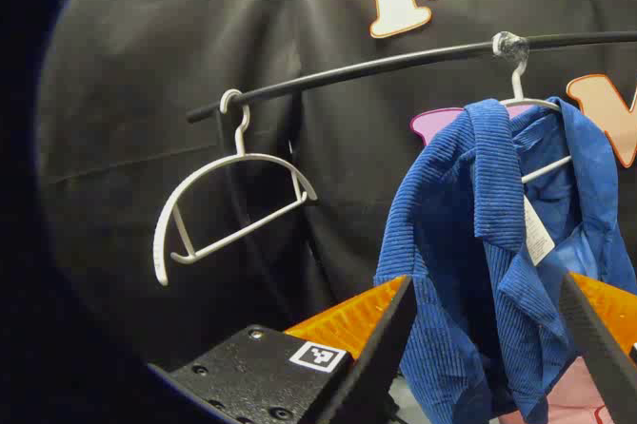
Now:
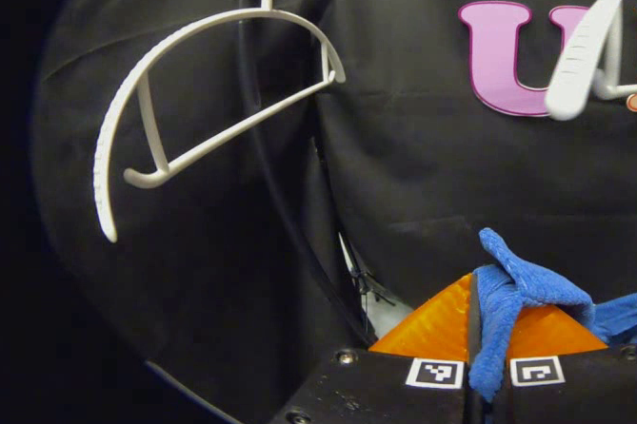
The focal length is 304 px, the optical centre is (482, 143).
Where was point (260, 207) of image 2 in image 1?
[266, 301]
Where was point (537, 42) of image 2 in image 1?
hidden
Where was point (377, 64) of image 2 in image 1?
[350, 179]
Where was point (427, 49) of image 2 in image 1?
[388, 161]
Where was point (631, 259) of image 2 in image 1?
hidden
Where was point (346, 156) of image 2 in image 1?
[337, 258]
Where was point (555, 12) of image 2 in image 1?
hidden
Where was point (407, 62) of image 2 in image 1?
[374, 173]
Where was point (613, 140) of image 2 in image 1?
hidden
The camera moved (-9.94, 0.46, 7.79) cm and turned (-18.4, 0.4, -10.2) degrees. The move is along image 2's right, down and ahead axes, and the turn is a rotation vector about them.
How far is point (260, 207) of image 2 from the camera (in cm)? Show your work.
Same point in image 1: (266, 301)
Lens distortion: too large to triangulate
Depth by eye ≈ 41.1 cm
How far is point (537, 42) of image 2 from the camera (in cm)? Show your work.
Same point in image 1: hidden, so can't triangulate
Depth by eye ≈ 60.1 cm
